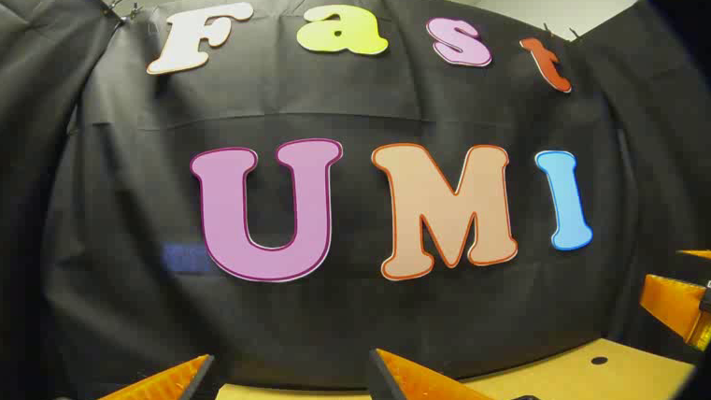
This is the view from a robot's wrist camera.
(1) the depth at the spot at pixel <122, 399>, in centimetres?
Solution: 6.0
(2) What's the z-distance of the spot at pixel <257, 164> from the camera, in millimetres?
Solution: 597
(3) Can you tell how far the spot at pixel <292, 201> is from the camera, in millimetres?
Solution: 595
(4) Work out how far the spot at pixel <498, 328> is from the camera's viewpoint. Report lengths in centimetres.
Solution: 58.6
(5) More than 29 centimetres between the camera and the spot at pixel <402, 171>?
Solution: Yes.
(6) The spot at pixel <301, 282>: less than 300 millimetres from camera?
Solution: No.
